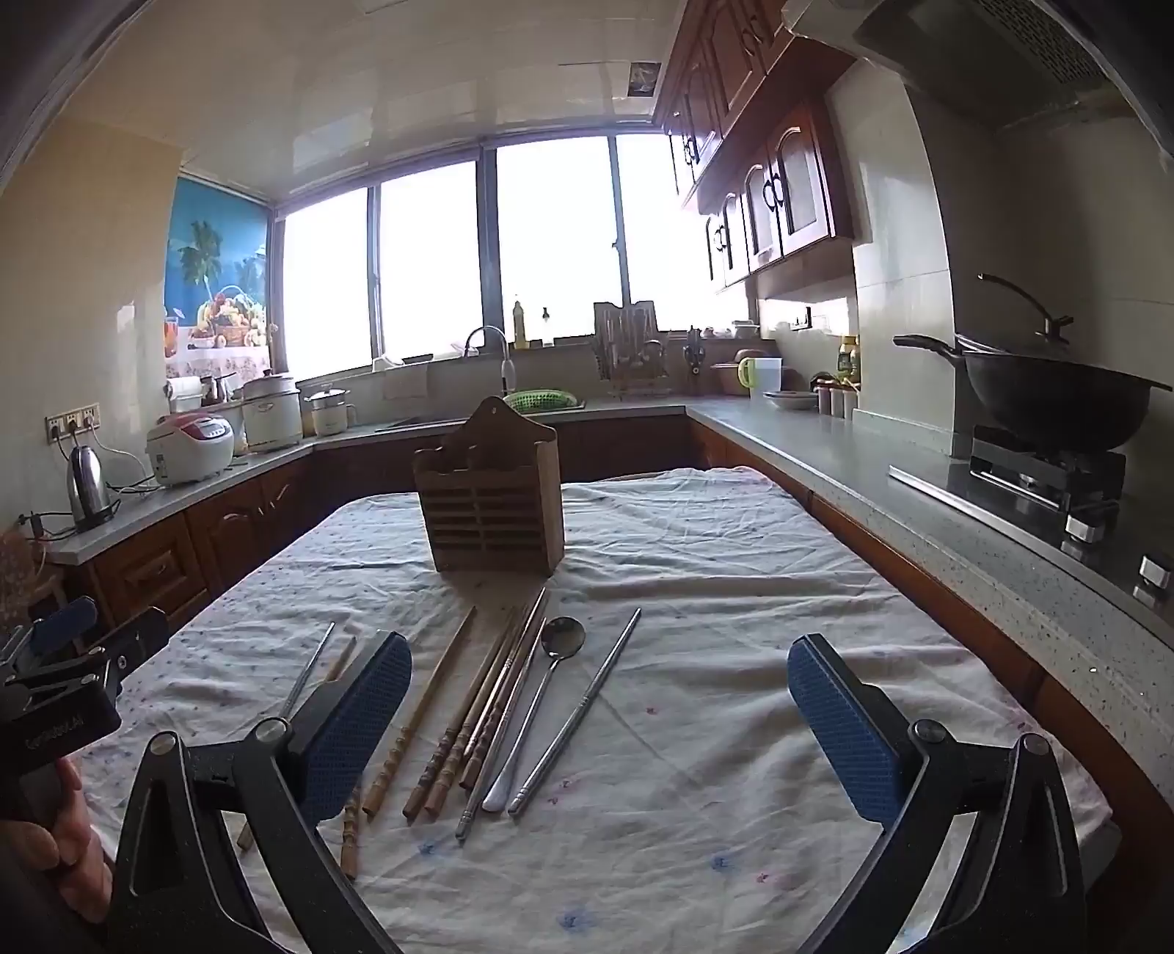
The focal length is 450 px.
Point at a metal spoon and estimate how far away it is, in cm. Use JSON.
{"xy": [564, 634], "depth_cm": 33.9}
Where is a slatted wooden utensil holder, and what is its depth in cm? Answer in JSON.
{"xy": [491, 485], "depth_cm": 45.1}
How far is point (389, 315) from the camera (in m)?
2.079
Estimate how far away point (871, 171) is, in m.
0.635
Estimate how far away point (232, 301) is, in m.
1.600
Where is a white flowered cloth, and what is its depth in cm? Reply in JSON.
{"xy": [695, 820], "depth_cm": 18.1}
